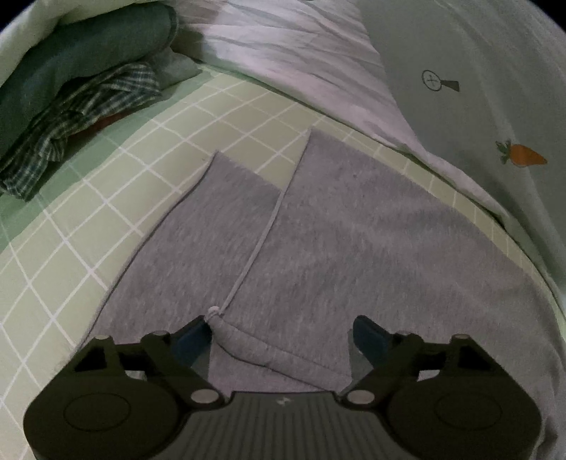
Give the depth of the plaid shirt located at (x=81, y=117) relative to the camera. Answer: 17.0 centimeters
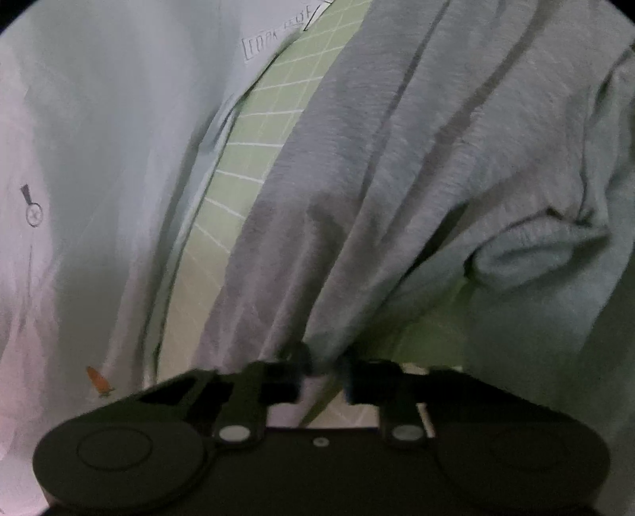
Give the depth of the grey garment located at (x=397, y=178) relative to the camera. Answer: 12.2 centimeters
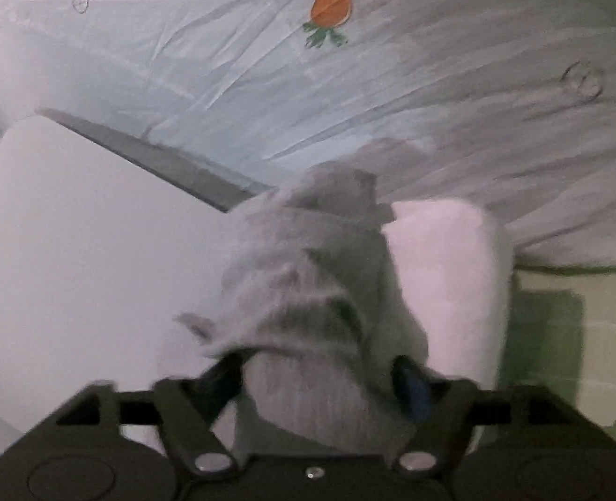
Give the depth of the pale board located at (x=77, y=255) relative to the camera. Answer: 37.2 centimeters
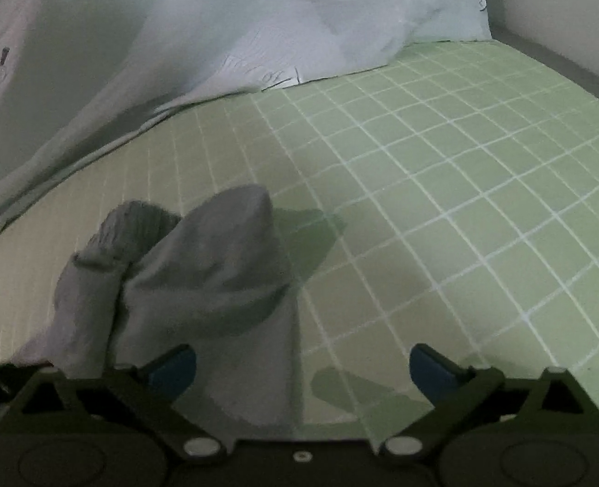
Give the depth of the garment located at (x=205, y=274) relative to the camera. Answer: 21.8 centimeters
